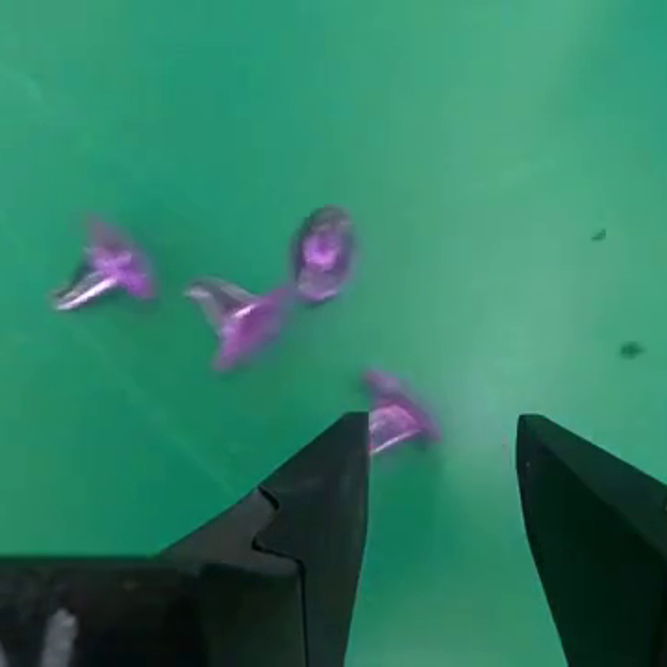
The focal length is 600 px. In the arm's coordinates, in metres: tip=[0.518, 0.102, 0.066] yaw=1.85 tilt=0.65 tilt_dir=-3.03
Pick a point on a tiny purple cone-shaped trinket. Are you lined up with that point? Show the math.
Tiny purple cone-shaped trinket: at (113, 267)
Where the gripper would land if lowered straight down: (409, 456)
Error right in the picture ≈ -0.073 m
Error up in the picture ≈ 0.043 m
Picture right, in the arm's axes = (cos(yaw), sin(yaw)) = (cos(1.85), sin(1.85)) = (-0.276, 0.961)
Picture up, in the arm's axes = (-sin(yaw), cos(yaw)) = (-0.961, -0.276)
Move = error right · picture right + error up · picture up = -0.073 · (-0.276, 0.961) + 0.043 · (-0.961, -0.276) = (-0.021, -0.082) m
New position = tip + move = (0.518, 0.102) + (-0.021, -0.082) = (0.497, 0.020) m
Distance to move = √((-0.021)² + (-0.082)²) = 0.085 m
Lined up (within 0.02 m)? 0.085 ≥ 0.02, so no
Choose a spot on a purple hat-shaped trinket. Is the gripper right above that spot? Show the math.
Purple hat-shaped trinket: at (323, 241)
Where the gripper would land if lowered straight down: (409, 456)
Error right in the picture ≈ -0.022 m
Error up in the picture ≈ 0.052 m
Picture right, in the arm's axes = (cos(yaw), sin(yaw)) = (cos(1.85), sin(1.85)) = (-0.276, 0.961)
Picture up, in the arm's axes = (-sin(yaw), cos(yaw)) = (-0.961, -0.276)
Move = error right · picture right + error up · picture up = -0.022 · (-0.276, 0.961) + 0.052 · (-0.961, -0.276) = (-0.044, -0.035) m
New position = tip + move = (0.518, 0.102) + (-0.044, -0.035) = (0.474, 0.067) m
Distance to move = √((-0.044)² + (-0.035)²) = 0.056 m
Lined up (within 0.02 m)? 0.056 ≥ 0.02, so no
